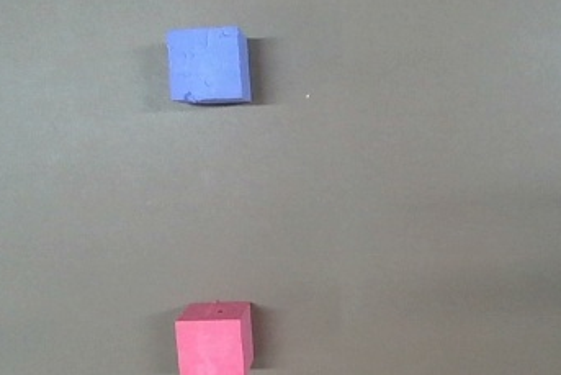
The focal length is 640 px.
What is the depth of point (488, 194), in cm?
60.9
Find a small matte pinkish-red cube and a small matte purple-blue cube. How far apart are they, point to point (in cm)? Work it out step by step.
Small matte pinkish-red cube: pixel (215, 331), depth ≈ 57.1 cm
Small matte purple-blue cube: pixel (206, 56), depth ≈ 53.0 cm
Offset in the image plane ≈ 23.6 cm
Depth offset = 57.1 - 53.0 = 4.1 cm
Distance = √(offset in the image plane² + depth offset²) = √(23.6² + 4.1²) = 24.0 cm
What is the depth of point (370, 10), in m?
0.58
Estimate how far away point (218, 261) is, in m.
0.62
